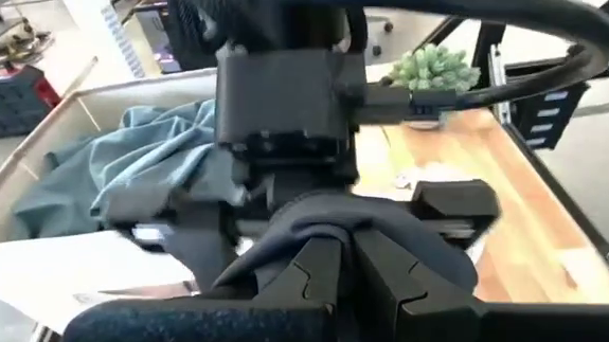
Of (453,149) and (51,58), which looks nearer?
(453,149)

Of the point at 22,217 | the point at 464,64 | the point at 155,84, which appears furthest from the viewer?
the point at 464,64

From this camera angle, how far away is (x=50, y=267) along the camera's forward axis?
1.007 ft

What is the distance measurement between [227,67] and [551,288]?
0.486 meters

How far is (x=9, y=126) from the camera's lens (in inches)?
105.25

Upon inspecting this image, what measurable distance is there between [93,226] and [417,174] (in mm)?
495

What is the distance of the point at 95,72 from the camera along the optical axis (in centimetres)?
289.0

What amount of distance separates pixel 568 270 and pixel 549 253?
3.0cm

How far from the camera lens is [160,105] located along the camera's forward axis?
0.545 m

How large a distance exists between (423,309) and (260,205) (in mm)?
120

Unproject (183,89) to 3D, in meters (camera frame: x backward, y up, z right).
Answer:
(-0.534, 0.125, -0.186)

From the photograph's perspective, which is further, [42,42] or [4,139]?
[42,42]

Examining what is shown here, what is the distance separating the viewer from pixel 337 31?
158 millimetres

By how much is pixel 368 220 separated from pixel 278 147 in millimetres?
57

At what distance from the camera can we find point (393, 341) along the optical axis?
2.55 inches

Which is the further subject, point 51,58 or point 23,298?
point 51,58

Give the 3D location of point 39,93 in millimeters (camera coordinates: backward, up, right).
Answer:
(-2532, 562, -1925)

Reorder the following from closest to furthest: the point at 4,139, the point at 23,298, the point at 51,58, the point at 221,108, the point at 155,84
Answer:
1. the point at 221,108
2. the point at 23,298
3. the point at 155,84
4. the point at 4,139
5. the point at 51,58

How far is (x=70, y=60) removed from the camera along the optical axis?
313.3 cm

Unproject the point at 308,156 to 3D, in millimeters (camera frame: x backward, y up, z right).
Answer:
(-148, 6, 2)

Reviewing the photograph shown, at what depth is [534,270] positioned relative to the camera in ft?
1.458

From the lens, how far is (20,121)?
8.718 ft

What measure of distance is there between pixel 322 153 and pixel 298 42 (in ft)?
0.163
